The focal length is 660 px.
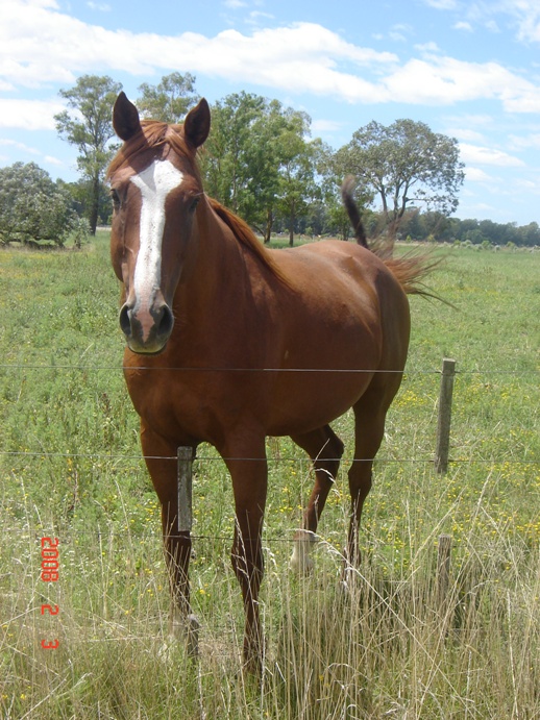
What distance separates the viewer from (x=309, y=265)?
12.9 feet

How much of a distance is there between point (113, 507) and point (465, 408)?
4292 mm

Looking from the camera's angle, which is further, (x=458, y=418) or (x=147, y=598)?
(x=458, y=418)

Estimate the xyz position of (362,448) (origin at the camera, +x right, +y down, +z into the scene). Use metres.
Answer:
(0.62, 0.59, 4.39)

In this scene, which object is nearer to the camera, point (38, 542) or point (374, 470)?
point (38, 542)

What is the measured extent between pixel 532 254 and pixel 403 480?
209ft

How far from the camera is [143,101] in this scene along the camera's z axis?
45000 mm

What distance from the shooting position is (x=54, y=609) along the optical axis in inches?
109

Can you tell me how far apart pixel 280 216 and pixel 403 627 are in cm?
4542

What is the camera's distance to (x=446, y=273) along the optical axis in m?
29.5

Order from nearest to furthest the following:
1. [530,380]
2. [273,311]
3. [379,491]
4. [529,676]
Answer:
[529,676] → [273,311] → [379,491] → [530,380]

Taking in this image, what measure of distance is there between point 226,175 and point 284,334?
33.0 meters

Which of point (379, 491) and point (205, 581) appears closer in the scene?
point (205, 581)

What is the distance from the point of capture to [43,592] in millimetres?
3025

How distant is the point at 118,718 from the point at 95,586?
585 millimetres

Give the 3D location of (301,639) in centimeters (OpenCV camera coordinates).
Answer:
(13, 111, 260)

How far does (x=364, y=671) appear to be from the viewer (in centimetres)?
268

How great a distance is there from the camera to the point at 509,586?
121 inches

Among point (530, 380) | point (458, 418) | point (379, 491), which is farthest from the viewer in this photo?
point (530, 380)

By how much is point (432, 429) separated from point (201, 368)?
4008mm

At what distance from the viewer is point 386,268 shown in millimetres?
4781

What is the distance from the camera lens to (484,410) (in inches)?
287

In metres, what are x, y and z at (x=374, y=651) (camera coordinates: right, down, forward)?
(0.43, 1.21, 2.71)
